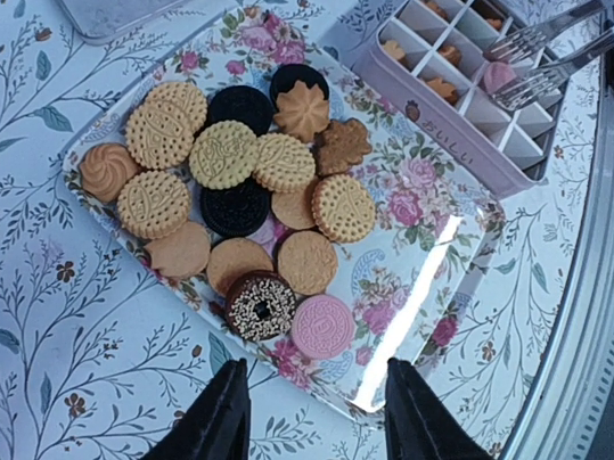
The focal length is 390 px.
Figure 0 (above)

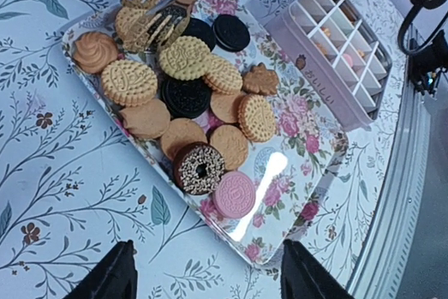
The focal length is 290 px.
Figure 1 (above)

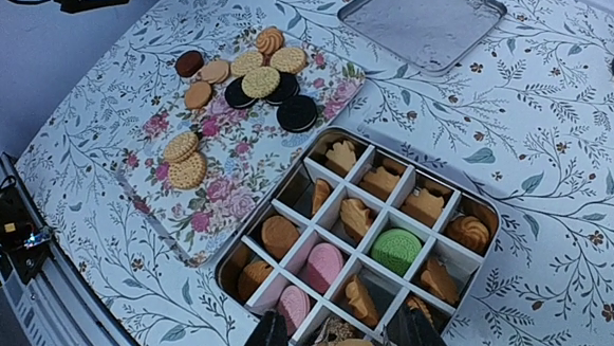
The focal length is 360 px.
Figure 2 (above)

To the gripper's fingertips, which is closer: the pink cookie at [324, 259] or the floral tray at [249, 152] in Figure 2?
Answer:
pink cookie
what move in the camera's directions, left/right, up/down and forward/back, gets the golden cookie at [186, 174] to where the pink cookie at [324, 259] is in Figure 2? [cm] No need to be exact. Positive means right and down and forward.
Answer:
[16, 6, -9]
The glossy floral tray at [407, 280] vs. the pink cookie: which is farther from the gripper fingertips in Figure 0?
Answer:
glossy floral tray
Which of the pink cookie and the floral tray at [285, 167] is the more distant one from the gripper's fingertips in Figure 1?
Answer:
floral tray
